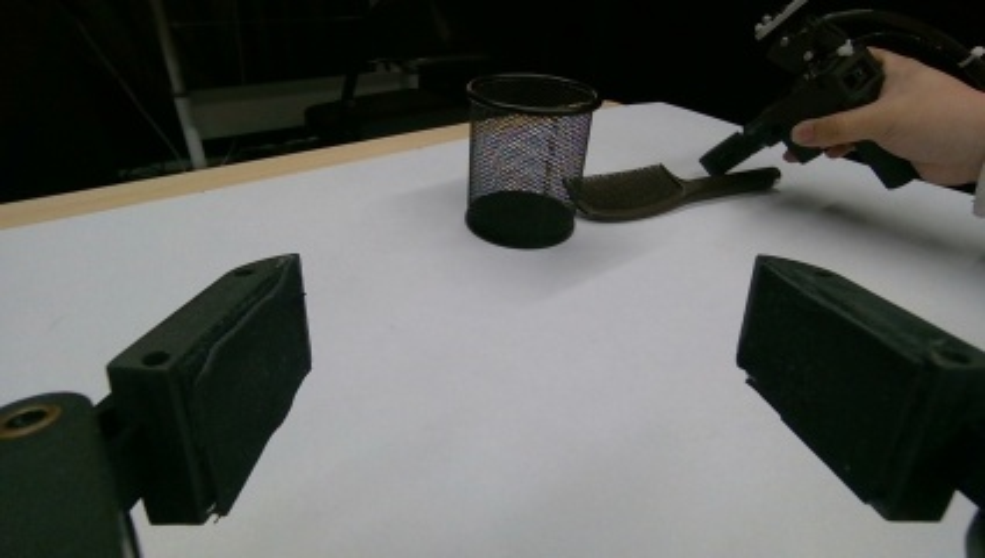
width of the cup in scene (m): 0.077
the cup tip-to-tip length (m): 0.127
